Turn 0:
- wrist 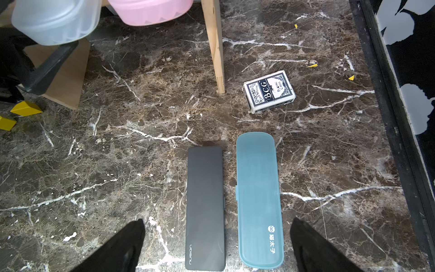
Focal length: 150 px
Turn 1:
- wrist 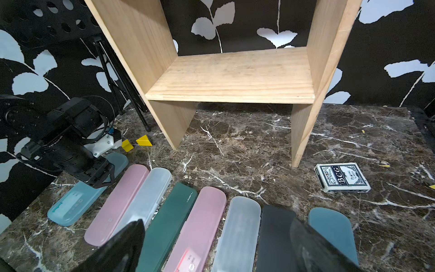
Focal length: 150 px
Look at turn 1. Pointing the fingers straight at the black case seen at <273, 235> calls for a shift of 12 centimeters to the right and 22 centimeters down.
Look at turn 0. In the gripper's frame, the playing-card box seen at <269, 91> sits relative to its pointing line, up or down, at 3 centimeters up.
